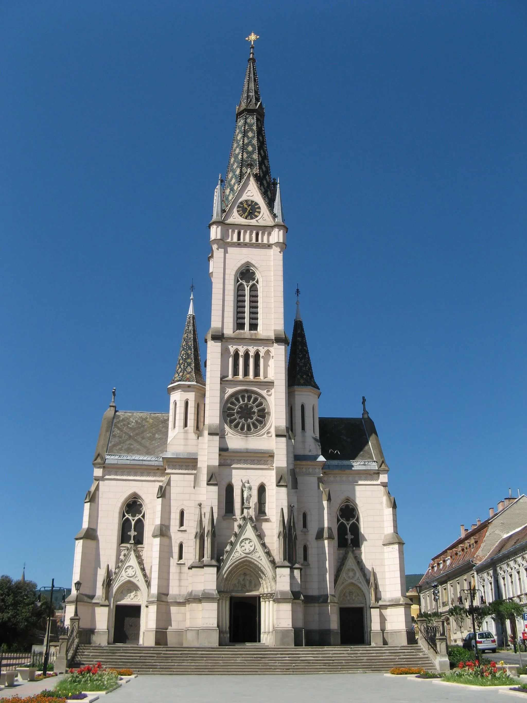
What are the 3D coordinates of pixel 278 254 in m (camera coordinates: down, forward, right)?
(-7.26, 51.56, 1.11)

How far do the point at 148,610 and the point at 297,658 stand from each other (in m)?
10.8

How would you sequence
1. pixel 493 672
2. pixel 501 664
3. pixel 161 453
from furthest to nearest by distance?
pixel 161 453 → pixel 501 664 → pixel 493 672

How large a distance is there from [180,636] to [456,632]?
36.2 metres

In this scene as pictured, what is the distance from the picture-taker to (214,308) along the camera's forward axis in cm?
4950

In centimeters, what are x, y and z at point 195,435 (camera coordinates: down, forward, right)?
(588, 4812, -476)

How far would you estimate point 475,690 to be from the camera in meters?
24.7

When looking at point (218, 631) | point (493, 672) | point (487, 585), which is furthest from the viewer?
point (487, 585)

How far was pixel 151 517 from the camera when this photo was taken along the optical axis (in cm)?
4600

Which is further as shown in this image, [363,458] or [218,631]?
[363,458]

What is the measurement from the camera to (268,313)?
50.3 m

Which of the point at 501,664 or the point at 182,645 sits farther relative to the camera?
the point at 182,645

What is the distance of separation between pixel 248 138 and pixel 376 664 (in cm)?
4072

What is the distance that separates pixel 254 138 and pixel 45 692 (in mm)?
45456

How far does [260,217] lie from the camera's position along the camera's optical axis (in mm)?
52844

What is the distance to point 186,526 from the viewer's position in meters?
44.7

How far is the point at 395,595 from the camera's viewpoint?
45.1 m

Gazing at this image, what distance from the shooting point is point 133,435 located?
165 feet

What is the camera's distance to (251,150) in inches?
2227

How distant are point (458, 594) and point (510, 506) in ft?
36.0

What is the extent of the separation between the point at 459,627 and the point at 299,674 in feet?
123

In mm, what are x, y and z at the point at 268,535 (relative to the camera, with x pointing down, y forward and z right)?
(11740, 44000, 288)

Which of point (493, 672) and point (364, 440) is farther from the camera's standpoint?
point (364, 440)
